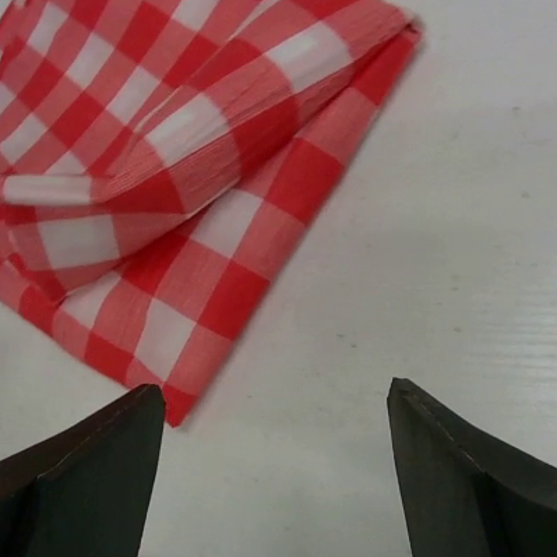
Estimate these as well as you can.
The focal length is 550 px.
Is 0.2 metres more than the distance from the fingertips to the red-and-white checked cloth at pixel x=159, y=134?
yes
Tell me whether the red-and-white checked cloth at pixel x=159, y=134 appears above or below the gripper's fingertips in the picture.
above
